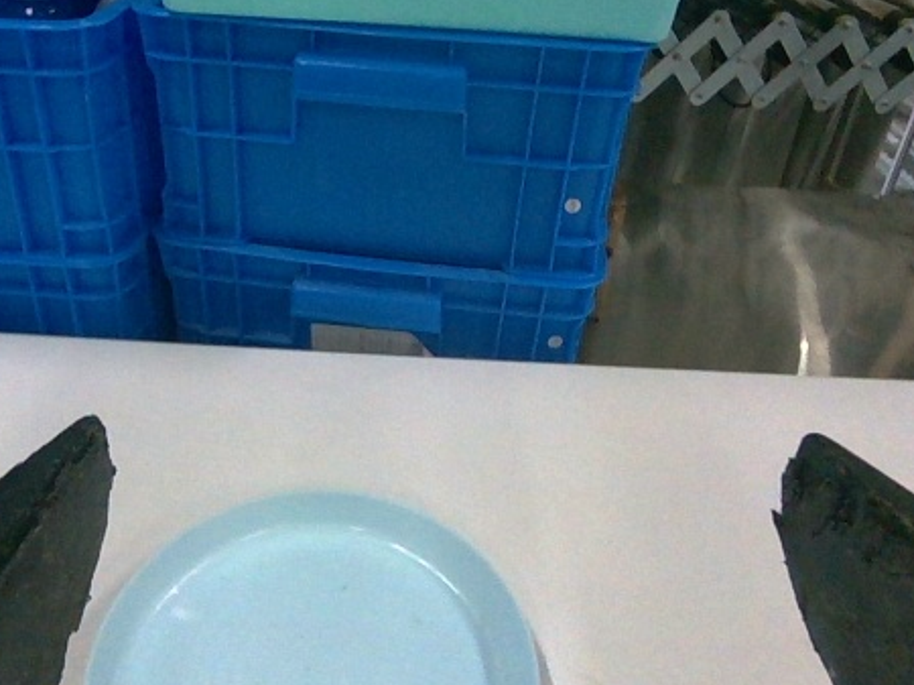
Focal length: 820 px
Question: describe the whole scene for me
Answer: A white tabletop fills the lower part of the view, with a round light blue plate at the bottom and a dark gripper finger on each side. Behind the table are stacked blue plastic containers with a pale green item on top. To the right of them is a shiny grey surface with a grey criss-cross lattice above it.

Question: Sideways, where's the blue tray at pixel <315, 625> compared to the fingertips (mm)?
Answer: left by 36 millimetres

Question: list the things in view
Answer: A light blue plate, a white table, two dark gripper fingers, blue plastic containers, a pale green item and a grey criss-cross lattice.

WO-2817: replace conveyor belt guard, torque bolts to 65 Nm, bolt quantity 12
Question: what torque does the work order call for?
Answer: 65 Nm

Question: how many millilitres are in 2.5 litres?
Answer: 2500 ml

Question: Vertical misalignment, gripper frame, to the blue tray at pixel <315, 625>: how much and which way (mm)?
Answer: down by 254 millimetres

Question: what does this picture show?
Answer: A light blue plate on a white table between two dark gripper fingers, with stacked blue plastic containers behind it.

